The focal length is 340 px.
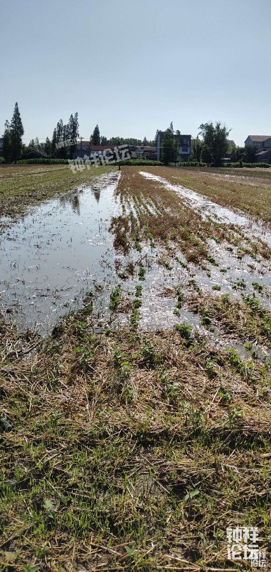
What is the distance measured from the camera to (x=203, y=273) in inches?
297

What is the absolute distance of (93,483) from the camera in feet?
8.03

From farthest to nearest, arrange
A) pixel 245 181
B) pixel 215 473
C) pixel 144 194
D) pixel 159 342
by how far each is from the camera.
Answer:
1. pixel 245 181
2. pixel 144 194
3. pixel 159 342
4. pixel 215 473

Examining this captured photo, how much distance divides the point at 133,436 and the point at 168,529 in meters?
0.83

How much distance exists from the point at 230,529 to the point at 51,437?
4.95 ft

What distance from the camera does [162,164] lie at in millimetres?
79062

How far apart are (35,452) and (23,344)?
184 centimetres

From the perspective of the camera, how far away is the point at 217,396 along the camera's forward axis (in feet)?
11.4

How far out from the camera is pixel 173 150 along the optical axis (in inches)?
2938

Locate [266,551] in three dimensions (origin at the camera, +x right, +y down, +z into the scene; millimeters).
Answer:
(789, 1608, 2066)

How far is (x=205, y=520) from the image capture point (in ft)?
7.34

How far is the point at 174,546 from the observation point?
210 cm

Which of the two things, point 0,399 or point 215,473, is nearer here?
point 215,473

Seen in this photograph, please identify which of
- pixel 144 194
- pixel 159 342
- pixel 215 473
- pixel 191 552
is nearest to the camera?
pixel 191 552

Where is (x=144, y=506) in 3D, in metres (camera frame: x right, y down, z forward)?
(0.06, 1.49, 2.31)

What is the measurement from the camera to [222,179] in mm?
37562

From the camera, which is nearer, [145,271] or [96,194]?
[145,271]

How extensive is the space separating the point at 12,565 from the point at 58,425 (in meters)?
1.13

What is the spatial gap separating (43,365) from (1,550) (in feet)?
6.53

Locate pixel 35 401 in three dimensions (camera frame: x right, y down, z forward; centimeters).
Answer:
(-96, 112, 330)

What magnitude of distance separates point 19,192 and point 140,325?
61.6 ft

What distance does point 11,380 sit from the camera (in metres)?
3.60

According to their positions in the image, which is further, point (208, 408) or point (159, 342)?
point (159, 342)
